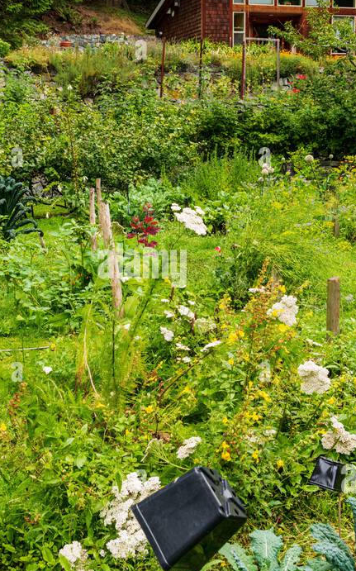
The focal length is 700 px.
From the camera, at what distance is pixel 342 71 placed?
13.8m

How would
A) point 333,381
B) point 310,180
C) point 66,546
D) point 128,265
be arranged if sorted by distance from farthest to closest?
point 310,180
point 128,265
point 333,381
point 66,546

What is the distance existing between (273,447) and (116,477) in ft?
2.77

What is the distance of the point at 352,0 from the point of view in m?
24.1

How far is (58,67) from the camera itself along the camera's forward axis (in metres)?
14.5

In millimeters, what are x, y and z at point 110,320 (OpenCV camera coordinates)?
(-382, 196, 3888)

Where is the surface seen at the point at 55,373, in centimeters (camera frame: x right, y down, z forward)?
(-62, 44, 348)

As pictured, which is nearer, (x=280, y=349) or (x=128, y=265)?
(x=280, y=349)

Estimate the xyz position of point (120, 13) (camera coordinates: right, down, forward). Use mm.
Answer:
(-2296, -10666, 27576)

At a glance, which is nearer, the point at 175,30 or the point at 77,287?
the point at 77,287

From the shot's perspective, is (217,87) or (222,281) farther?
(217,87)

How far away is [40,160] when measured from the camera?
31.4 feet

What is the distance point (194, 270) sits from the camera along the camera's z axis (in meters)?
6.83

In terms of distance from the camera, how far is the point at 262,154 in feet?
39.1

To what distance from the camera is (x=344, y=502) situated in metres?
3.02

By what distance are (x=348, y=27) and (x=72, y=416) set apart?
1280cm

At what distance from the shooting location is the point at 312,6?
2267 cm

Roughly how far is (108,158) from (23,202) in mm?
1737

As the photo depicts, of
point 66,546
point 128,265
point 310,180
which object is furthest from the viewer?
point 310,180

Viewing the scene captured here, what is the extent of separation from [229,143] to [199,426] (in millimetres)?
9130

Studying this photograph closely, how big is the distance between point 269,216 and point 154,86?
23.4ft

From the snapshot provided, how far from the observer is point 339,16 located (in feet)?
76.0

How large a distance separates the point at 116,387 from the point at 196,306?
1.14 m
